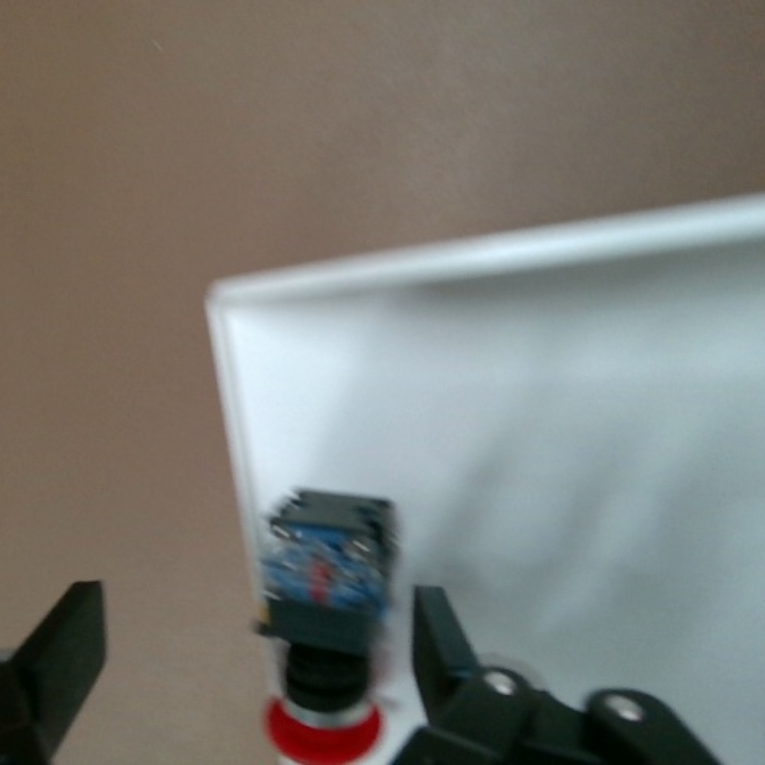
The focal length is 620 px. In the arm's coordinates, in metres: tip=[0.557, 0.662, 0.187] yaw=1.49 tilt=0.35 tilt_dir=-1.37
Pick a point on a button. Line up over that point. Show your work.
Button: pixel (329, 584)
Going straight down, the gripper lands at: (292, 568)
Gap right in the picture: about 0.011 m
Gap up in the picture: about -0.003 m
Picture right, in the arm's axes = (cos(yaw), sin(yaw)) = (cos(1.49), sin(1.49)) = (0.081, 0.997)
Picture up, in the arm's axes = (-sin(yaw), cos(yaw)) = (-0.997, 0.081)
Move = gap right * picture right + gap up * picture up = 0.011 * (0.081, 0.997) + (-0.003) * (-0.997, 0.081) = (0.004, 0.011) m
Goal = tip + move = (0.557, 0.662) + (0.004, 0.011) = (0.561, 0.673) m
Distance to move = sqrt(0.004^2 + 0.011^2) = 0.012 m
Lined up before moving (within 0.02 m)? 0.012 < 0.02, so yes
